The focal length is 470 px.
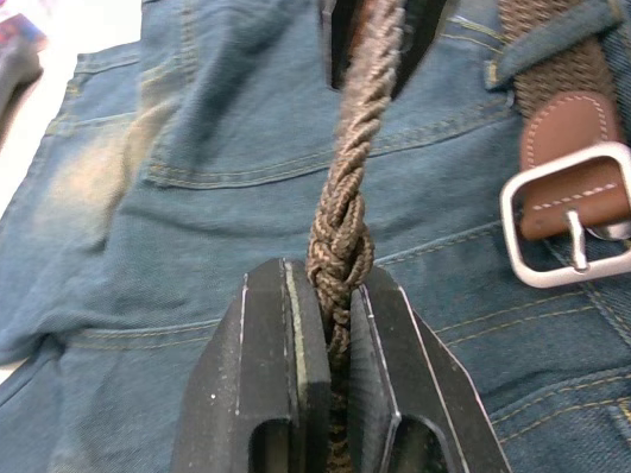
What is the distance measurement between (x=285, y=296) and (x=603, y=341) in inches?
5.31

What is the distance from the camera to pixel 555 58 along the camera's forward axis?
0.681ft

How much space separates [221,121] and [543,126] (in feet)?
0.591

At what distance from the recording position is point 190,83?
11.77 inches

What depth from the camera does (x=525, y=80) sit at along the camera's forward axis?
0.215 meters

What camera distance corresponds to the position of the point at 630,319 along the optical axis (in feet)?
0.517

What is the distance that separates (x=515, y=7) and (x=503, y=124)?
54 mm

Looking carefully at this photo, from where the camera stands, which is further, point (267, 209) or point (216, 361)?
point (267, 209)

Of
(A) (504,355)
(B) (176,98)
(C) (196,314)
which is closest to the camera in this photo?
(A) (504,355)

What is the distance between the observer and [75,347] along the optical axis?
0.248 meters

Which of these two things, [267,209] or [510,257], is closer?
[510,257]

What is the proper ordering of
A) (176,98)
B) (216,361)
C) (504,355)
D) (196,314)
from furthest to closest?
1. (176,98)
2. (196,314)
3. (504,355)
4. (216,361)

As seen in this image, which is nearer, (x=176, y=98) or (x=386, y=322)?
(x=386, y=322)

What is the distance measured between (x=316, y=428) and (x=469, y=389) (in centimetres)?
2.2

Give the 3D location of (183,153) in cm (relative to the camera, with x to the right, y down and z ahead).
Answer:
(-8.0, -5.0, 28.1)

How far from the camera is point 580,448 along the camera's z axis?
0.488 feet

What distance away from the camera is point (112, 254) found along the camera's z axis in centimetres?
26.5

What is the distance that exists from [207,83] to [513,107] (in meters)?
0.180

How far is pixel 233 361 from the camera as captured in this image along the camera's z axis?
63 millimetres

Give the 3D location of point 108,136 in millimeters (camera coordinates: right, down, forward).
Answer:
(-147, -71, 325)

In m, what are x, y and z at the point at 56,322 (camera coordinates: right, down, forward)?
(-0.145, 0.048, 0.251)

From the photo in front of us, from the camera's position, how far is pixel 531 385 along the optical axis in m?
0.163

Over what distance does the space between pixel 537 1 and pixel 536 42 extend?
0.069 feet
